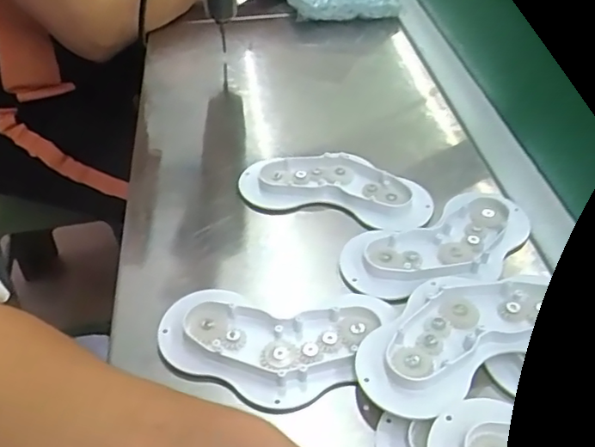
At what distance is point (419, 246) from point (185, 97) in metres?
0.312

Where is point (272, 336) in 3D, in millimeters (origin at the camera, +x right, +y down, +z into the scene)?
(-15, 70, 351)

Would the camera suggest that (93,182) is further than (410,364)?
Yes

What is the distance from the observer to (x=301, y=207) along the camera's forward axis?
44.0 cm

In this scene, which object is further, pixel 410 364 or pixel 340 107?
pixel 340 107

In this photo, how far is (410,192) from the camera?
0.434 m

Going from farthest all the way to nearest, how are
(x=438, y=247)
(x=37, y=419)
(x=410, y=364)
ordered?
(x=438, y=247) → (x=410, y=364) → (x=37, y=419)

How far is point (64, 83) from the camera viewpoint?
742 mm

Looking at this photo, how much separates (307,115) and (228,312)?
1.885 feet

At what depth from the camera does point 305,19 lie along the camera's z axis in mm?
675

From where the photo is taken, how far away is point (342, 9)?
0.652 m

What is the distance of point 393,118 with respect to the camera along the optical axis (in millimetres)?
903

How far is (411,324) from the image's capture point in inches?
13.40

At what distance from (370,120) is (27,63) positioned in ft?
1.618

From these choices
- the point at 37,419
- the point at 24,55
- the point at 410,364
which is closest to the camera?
the point at 37,419

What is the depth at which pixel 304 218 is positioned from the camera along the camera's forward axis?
0.436m

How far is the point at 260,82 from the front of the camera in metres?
0.829

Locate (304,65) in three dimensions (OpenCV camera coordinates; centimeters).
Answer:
(1.0, -20.8, 75.2)

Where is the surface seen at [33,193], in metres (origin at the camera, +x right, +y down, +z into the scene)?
(-0.377, -0.042, 0.814)

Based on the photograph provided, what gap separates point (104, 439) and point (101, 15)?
54.4 cm

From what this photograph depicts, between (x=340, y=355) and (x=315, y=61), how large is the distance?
0.492 meters

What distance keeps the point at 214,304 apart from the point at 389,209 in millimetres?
152

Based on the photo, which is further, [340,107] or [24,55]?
[340,107]
